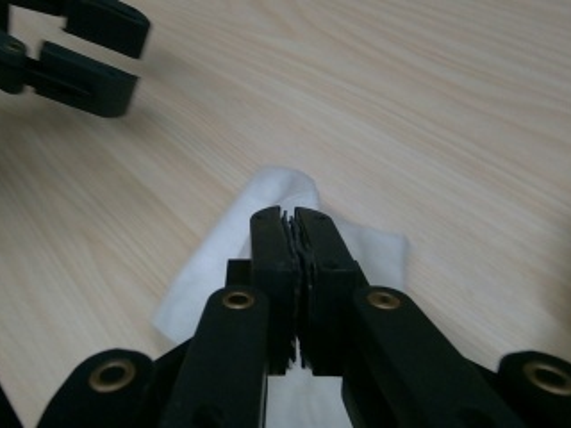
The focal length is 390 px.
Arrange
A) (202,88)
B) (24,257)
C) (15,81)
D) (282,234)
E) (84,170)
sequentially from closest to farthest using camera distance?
(282,234), (15,81), (24,257), (84,170), (202,88)

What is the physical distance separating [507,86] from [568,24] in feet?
0.191

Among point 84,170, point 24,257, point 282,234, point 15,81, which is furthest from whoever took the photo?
point 84,170

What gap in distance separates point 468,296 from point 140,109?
0.196m

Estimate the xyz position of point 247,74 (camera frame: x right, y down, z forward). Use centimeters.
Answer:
(-2.3, -8.4, 23.1)

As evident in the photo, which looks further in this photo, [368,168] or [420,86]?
[420,86]

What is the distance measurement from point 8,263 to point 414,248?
0.195 meters

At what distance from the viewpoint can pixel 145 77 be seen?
0.780 feet

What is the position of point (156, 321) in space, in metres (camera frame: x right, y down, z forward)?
(-0.056, 0.047, 0.163)

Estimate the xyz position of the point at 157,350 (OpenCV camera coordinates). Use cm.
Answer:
(-5.3, 5.7, 15.8)

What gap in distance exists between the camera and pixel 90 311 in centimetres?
16.8

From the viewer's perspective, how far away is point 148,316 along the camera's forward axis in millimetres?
165

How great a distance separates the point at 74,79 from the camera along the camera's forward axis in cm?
15.3

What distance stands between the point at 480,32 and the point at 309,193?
143mm

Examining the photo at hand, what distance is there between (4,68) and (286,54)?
0.150 metres

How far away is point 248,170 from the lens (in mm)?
197

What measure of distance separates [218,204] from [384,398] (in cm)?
14.0

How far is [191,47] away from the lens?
0.247 m

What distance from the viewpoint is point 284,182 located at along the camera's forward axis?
187 millimetres

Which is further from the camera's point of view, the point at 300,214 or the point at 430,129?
the point at 430,129

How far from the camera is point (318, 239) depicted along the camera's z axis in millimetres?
86

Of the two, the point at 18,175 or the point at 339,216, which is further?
the point at 18,175

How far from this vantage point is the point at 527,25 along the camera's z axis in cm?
22.7
